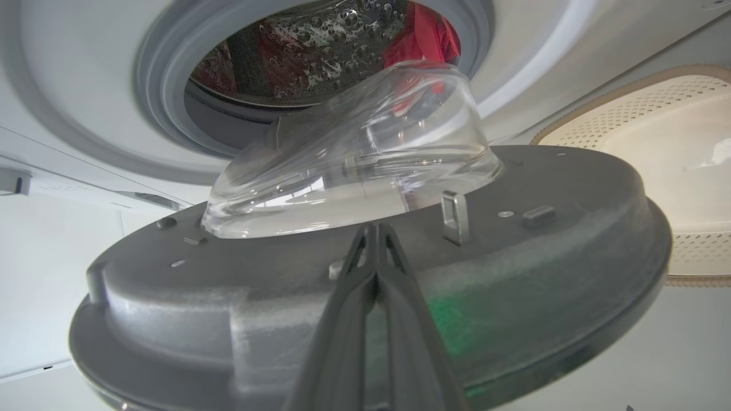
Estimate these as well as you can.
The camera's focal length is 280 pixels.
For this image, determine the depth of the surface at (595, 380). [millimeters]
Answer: 479 mm
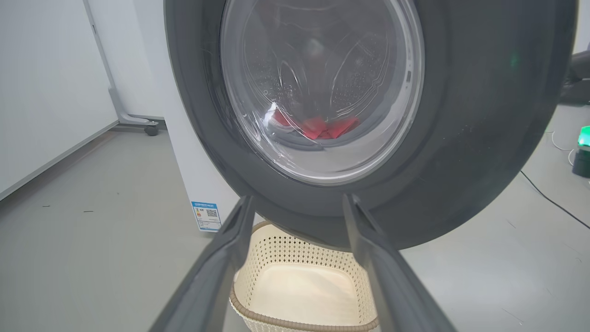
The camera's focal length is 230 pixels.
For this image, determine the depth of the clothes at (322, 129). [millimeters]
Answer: 414 mm
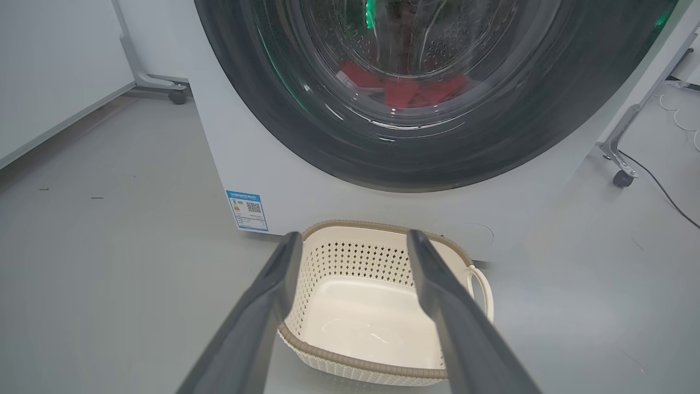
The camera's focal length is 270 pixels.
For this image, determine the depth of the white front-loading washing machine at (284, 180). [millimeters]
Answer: 435 mm
